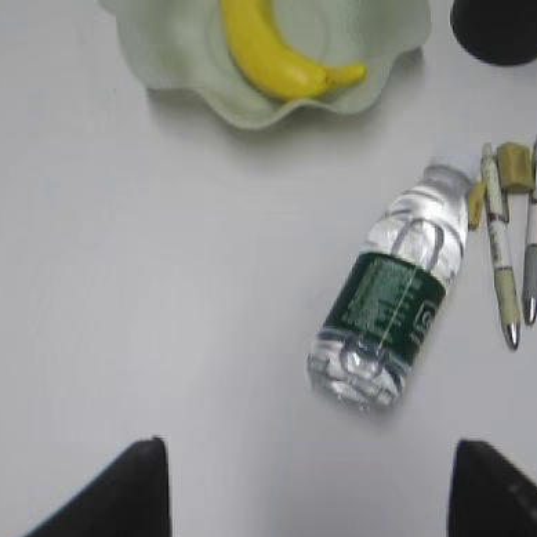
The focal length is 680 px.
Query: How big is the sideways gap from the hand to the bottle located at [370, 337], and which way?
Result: For the fingers to line up with the bottle located at [370, 337], the hand should shift 3.9 cm to the right.
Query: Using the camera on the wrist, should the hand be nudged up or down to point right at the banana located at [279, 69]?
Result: Aiming the end effector at the banana located at [279, 69] requires, in the camera image, a move up.
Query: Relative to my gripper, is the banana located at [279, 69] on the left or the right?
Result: Compared with the jaws, the banana located at [279, 69] is off to the left.
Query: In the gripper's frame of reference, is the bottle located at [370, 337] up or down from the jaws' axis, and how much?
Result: In the end effector's frame, the vertical correction needed to align with the bottle located at [370, 337] is 7.5 cm down.
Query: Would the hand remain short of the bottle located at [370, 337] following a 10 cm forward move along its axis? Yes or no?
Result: Yes.
